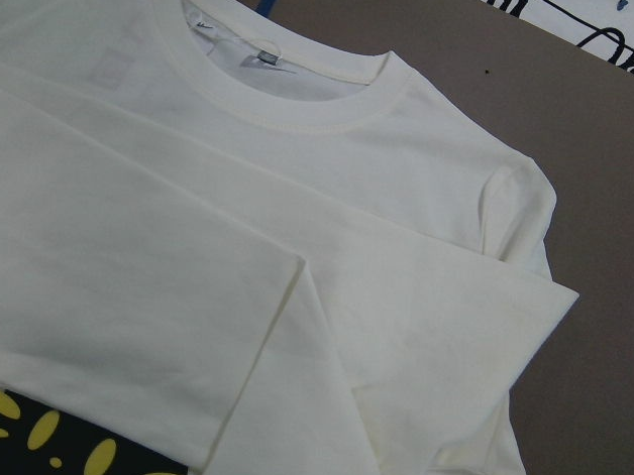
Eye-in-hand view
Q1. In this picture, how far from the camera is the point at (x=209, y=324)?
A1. 259 mm

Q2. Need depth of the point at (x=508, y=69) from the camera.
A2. 398 mm

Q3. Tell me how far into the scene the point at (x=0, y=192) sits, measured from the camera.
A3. 256 mm

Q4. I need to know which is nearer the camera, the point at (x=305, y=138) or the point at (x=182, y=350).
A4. the point at (x=182, y=350)

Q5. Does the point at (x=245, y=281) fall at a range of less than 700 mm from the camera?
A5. yes

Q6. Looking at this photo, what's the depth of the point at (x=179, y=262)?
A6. 267 mm

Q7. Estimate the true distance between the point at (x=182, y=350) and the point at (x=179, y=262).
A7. 50 mm

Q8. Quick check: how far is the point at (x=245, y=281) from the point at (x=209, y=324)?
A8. 32 mm

